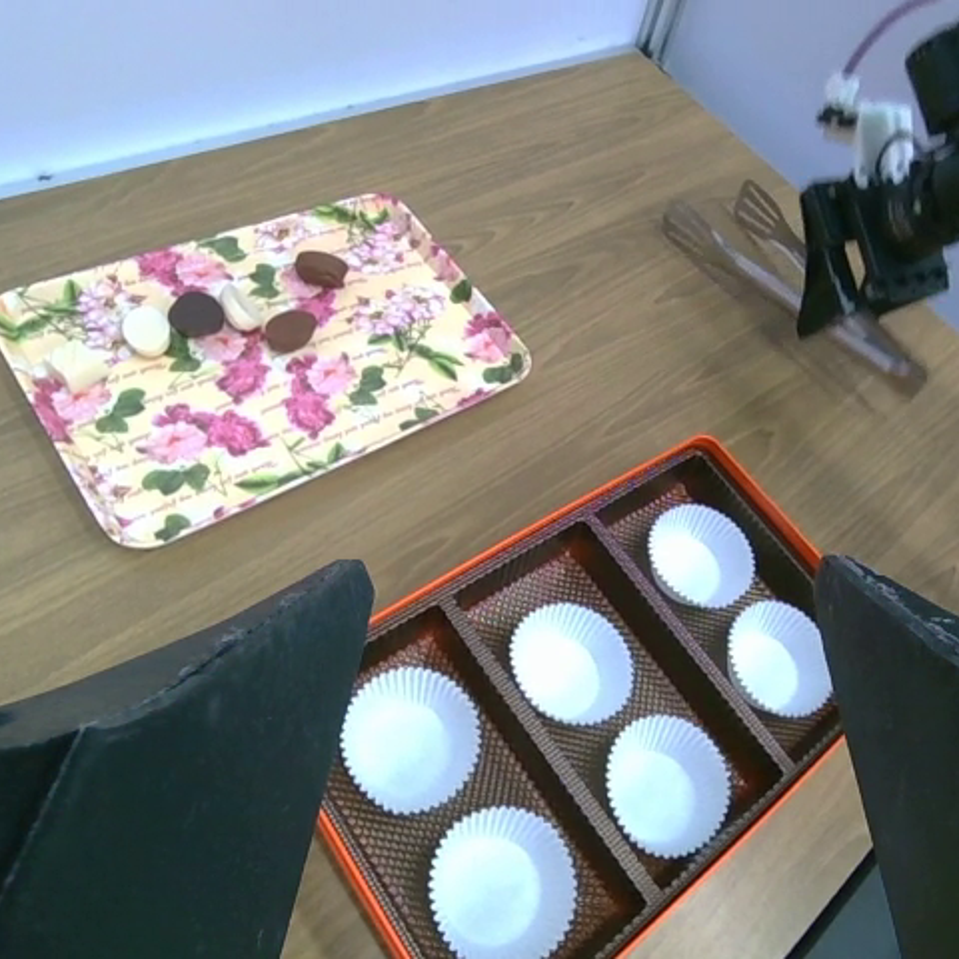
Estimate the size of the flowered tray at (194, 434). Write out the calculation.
True span ≈ 29.6 cm
Edges: (49, 435), (448, 254)
Span in the image = √((448 − 49)² + (435 − 254)²) = 438 px
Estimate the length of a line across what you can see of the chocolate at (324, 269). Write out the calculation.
True span ≈ 3.5 cm
Edges: (297, 263), (345, 275)
Span in the image = √((345 − 297)² + (275 − 263)²) = 49 px
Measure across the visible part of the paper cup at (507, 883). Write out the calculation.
True span ≈ 7.0 cm
Edges: (430, 883), (576, 883)
Span in the image = 576 − 430 = 146 px
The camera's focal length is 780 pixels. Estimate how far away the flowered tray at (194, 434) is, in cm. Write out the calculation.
Depth = focal length × true span / span in the image = 780 × 29.6 / 438 = 52.7 cm
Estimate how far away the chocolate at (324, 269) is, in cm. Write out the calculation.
Depth = focal length × true span / span in the image = 780 × 3.5 / 49 = 55.7 cm
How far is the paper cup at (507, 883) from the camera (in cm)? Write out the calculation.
Depth = focal length × true span / span in the image = 780 × 7.0 / 146 = 37.4 cm
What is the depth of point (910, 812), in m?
0.107
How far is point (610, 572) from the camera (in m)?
0.473
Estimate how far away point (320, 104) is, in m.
0.689
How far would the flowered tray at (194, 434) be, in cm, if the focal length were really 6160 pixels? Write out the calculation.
Depth = focal length × true span / span in the image = 6160 × 29.6 / 438 = 416.3 cm
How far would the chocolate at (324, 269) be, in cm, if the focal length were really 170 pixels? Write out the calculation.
Depth = focal length × true span / span in the image = 170 × 3.5 / 49 = 12.1 cm
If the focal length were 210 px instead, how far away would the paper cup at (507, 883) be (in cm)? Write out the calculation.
Depth = focal length × true span / span in the image = 210 × 7.0 / 146 = 10.1 cm
